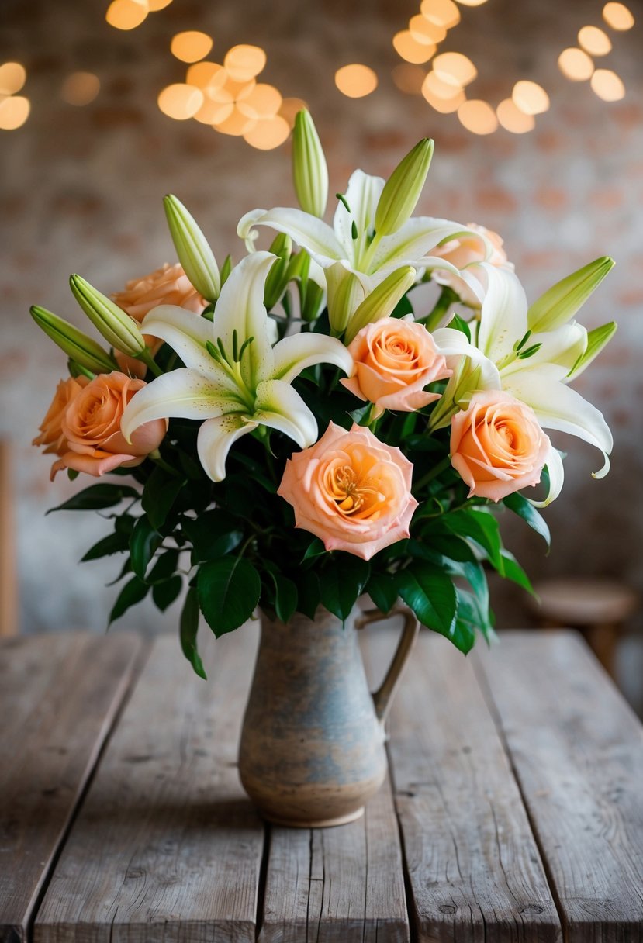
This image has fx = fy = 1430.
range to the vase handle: 1.164m
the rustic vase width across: 0.109m
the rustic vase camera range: 1.119m
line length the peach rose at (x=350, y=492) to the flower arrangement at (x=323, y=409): 0.102m
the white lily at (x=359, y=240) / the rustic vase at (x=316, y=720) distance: 0.374m
